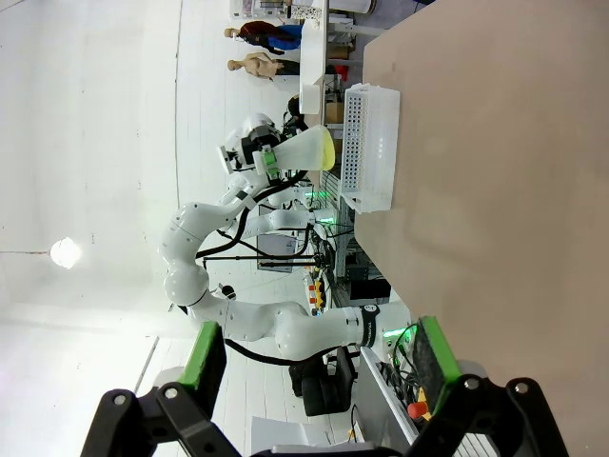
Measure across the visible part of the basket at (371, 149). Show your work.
Physical size ~ 27.3 cm
Edges: (366, 212), (373, 85)
Apparent size = sqrt((373 - 366)**2 + (212 - 85)**2) = 127 px
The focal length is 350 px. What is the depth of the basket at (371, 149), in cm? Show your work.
Distance = focal length * physical size / apparent size = 350 * 27.3 / 127 = 75.2 cm
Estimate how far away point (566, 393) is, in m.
0.252
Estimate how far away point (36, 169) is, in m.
3.595
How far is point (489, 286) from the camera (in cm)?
41.3
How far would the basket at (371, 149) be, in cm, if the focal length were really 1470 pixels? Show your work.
Distance = focal length * physical size / apparent size = 1470 * 27.3 / 127 = 316.0 cm
